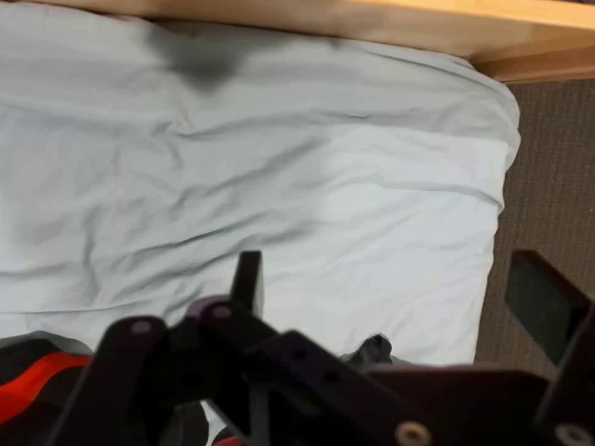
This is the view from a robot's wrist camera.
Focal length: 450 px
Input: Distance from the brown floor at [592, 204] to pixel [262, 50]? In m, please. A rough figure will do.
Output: 1.57 m
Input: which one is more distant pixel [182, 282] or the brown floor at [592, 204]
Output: The brown floor at [592, 204] lies farther out.
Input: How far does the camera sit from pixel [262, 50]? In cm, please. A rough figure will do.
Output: About 49 cm.
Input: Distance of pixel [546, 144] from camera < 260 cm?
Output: Yes.
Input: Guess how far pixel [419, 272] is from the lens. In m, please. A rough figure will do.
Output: Roughly 0.59 m from the viewpoint.
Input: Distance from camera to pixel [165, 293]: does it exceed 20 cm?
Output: Yes.
